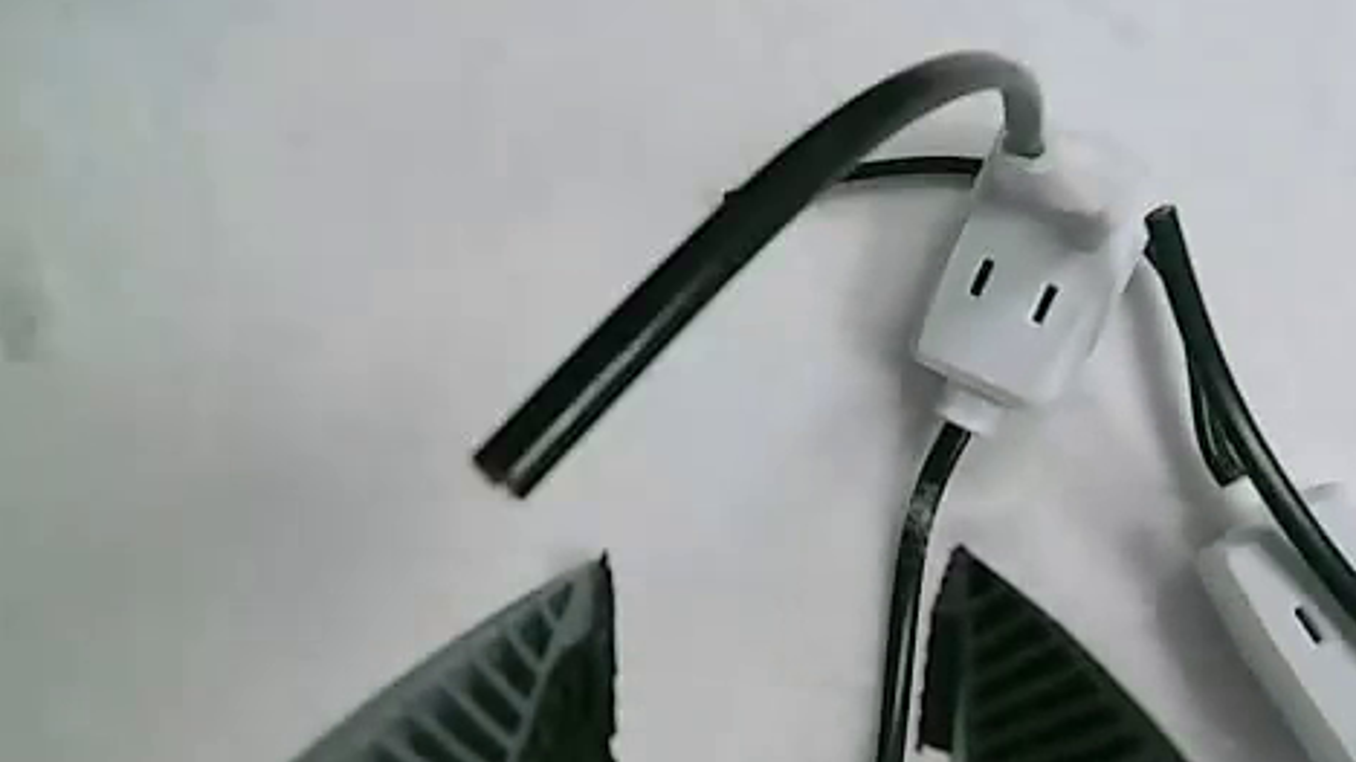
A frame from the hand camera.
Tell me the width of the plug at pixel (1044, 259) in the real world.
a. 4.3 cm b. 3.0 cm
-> b.
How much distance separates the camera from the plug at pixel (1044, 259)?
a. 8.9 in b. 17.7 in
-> a.
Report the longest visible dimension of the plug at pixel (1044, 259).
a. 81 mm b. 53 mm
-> b.
